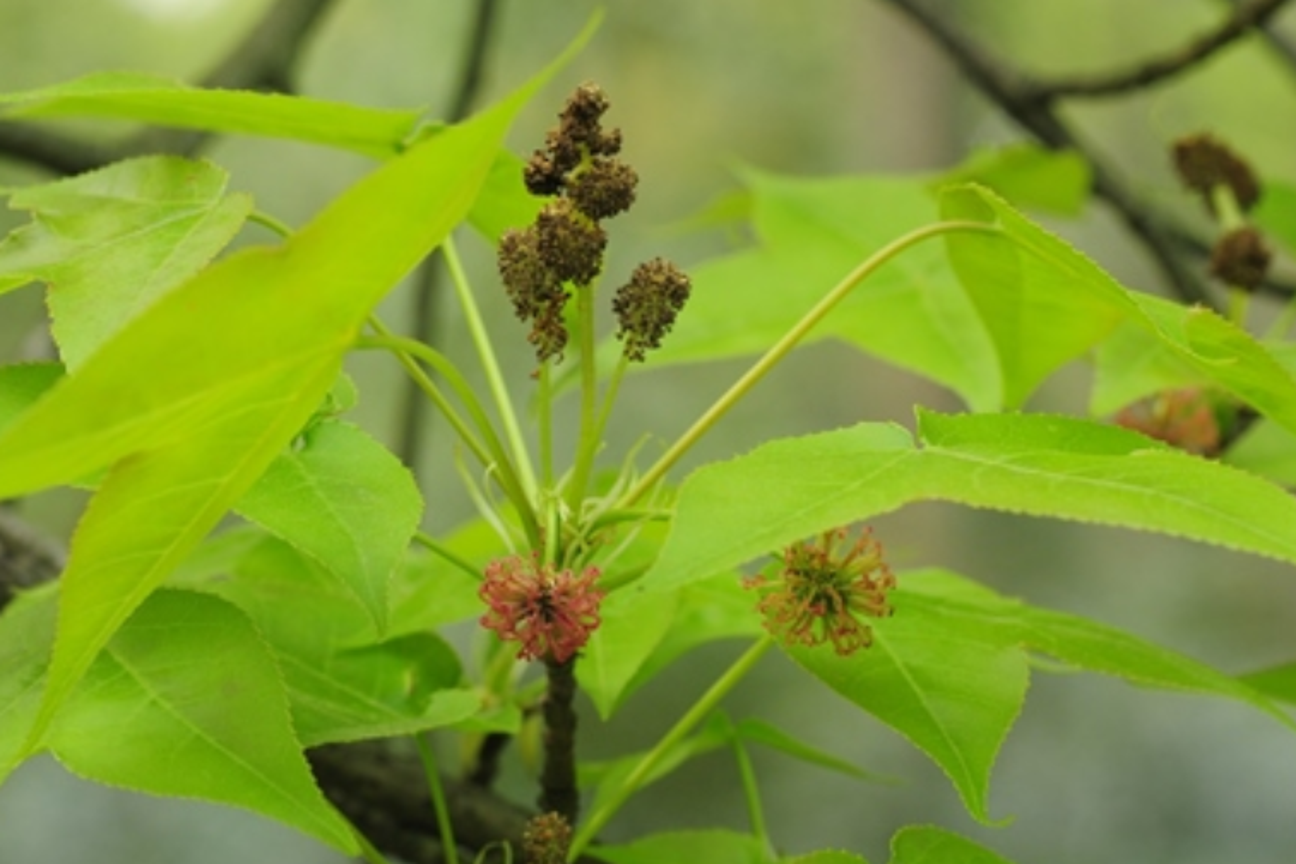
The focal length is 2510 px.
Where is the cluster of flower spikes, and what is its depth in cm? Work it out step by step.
Location: (584, 235)
Edge pixels: (577, 88), (629, 358)
Span in pixels = sqrt((629 - 577)^2 + (358 - 88)^2) = 275 px
True span ≈ 3.0 cm
Depth = focal length * true span / span in pixels = 2510 * 3.0 / 275 = 27.4 cm
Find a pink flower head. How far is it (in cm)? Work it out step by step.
Location: (827, 591)
Edge pixels: (766, 618), (885, 565)
Span in pixels = sqrt((885 - 766)^2 + (618 - 565)^2) = 130 px
True span ≈ 1.5 cm
Depth = focal length * true span / span in pixels = 2510 * 1.5 / 130 = 29.0 cm
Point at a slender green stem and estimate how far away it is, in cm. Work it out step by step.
Location: (788, 348)
Edge pixels: (617, 505), (966, 221)
Span in pixels = sqrt((966 - 617)^2 + (505 - 221)^2) = 450 px
True span ≈ 5.3 cm
Depth = focal length * true span / span in pixels = 2510 * 5.3 / 450 = 29.6 cm
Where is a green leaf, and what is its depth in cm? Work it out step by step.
Location: (1089, 642)
Edge pixels: (904, 577), (1295, 724)
Span in pixels = sqrt((1295 - 904)^2 + (724 - 577)^2) = 418 px
True span ≈ 4.7 cm
Depth = focal length * true span / span in pixels = 2510 * 4.7 / 418 = 28.2 cm
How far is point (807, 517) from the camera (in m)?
0.238
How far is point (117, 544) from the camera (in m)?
0.239
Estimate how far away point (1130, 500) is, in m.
0.239
